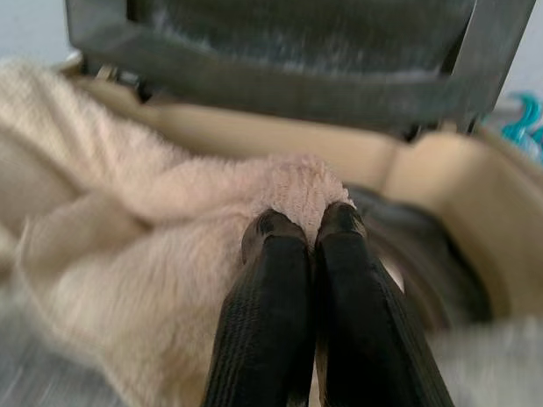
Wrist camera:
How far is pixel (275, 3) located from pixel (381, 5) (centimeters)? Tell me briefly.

Just about 9.4 cm.

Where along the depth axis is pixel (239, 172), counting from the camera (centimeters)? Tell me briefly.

I'd say 11.2 cm.

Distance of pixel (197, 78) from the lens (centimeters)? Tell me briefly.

Its depth is about 34.0 cm.

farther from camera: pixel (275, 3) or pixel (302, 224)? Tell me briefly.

Pixel (275, 3) sits farther back.

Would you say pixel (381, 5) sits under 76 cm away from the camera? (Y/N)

Y

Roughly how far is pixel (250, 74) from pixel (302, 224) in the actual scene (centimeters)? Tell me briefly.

About 28.6 cm, straight-line.

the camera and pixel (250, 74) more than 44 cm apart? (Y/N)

N

